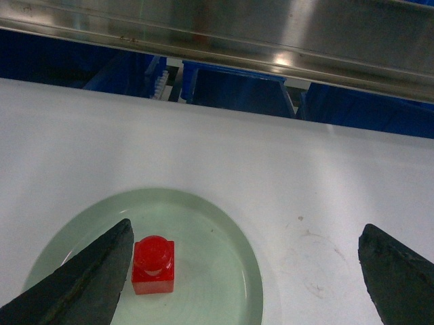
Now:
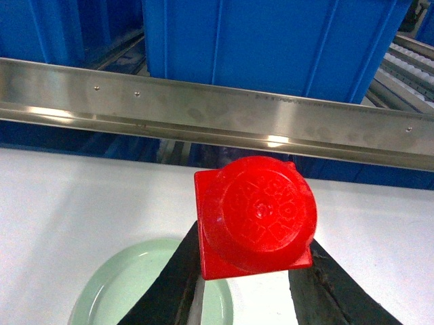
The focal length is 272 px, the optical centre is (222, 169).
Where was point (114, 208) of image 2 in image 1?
[93, 148]
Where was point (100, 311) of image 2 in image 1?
hidden
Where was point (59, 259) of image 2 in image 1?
[12, 210]
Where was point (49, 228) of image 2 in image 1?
[0, 170]
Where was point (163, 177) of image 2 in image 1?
[159, 115]
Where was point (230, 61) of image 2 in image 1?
out of view
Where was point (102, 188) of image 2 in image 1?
[77, 124]
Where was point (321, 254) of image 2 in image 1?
on the gripper
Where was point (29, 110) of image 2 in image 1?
out of view
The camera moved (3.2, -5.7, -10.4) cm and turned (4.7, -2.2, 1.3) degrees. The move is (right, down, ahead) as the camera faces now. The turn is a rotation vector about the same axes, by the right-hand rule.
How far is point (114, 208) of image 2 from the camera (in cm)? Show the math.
Same point in image 1: (93, 148)
Lens distortion: small
Corrected for the turn = (93, 148) rotated by (-4.7, 2.2, -1.3) degrees = (106, 173)
Shift in y = 173 - 208 = -35 px
Pixels from centre = 173 - 169 = 4 px
Depth = (focal length · move down - pixels from centre · move ahead) / shift = (272 · (-5.7) - 4 · (-10.4)) / (-35) = (-1550.4 - (-41.6)) / (-35) = -1508.8 / (-35) = 43.1 cm
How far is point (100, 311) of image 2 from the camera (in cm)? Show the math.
Same point in image 1: hidden, so can't triangulate
Estimated depth ≈ 32.1 cm
